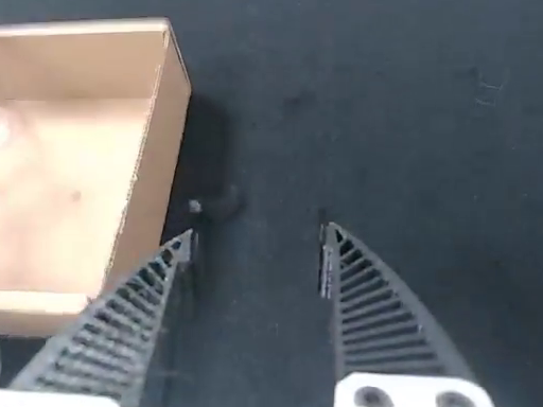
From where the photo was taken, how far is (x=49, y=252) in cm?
26.0

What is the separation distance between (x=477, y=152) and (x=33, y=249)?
9.77 inches

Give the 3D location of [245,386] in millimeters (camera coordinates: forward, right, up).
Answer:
(216, -12, -81)

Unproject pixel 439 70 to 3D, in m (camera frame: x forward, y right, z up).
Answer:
(0.293, 0.103, 0.081)

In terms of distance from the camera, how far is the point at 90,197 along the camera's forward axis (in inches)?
10.78

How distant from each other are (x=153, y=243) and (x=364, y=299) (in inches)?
6.14

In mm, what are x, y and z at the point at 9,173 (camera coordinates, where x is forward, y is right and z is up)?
(290, -161, 19)

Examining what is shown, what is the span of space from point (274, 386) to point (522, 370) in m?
0.104

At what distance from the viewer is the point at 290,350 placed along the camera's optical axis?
221 mm

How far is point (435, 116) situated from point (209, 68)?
148 mm

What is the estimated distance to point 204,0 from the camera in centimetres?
35.5

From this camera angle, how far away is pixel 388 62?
30.2 cm

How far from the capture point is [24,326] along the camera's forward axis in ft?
0.680

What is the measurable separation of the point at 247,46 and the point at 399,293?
0.847 feet

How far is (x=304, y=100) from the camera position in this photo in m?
0.294

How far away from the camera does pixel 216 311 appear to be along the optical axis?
9.24 inches

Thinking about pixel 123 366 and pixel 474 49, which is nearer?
pixel 123 366

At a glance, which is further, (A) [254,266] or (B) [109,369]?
(A) [254,266]

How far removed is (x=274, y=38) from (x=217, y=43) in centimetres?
3.9

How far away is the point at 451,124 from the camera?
0.892 ft
